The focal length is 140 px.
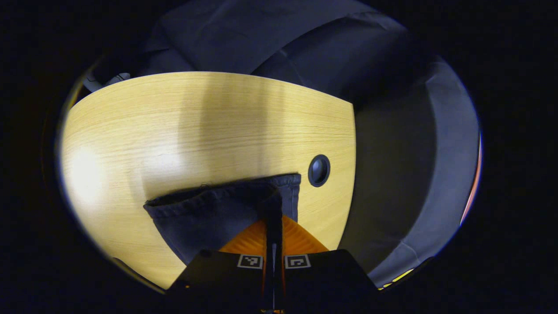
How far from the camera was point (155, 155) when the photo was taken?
101mm

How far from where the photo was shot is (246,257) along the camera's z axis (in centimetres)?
6.2

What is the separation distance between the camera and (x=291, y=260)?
0.06m

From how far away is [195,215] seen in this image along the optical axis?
4.44 inches

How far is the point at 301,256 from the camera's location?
2.56 inches

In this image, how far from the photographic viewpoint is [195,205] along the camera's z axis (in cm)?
11.4

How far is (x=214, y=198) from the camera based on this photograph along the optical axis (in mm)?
125
